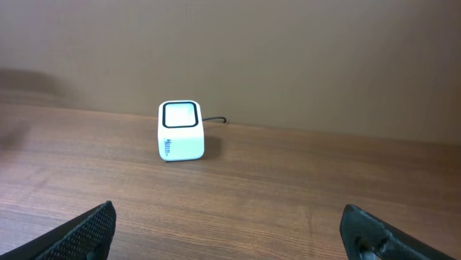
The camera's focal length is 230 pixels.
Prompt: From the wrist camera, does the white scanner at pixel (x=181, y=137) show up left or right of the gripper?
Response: left

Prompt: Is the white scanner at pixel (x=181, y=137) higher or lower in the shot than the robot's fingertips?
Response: higher

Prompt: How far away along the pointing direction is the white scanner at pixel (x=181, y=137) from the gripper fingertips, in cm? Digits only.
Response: 33.3

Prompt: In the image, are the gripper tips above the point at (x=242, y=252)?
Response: yes

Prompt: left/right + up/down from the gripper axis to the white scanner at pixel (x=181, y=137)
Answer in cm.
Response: left: 9.2, down: 13.1

